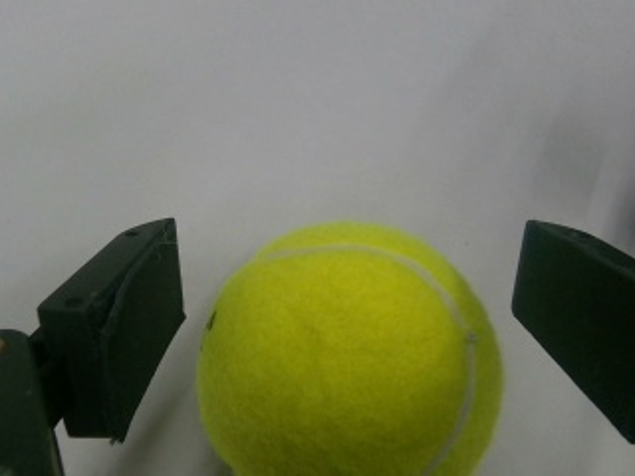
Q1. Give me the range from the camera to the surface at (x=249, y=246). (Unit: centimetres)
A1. 14.3

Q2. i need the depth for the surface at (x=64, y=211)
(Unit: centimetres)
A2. 13.4

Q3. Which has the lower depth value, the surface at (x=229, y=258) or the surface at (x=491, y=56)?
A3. surface at (x=229, y=258)

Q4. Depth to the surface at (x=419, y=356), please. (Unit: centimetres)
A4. 7.0

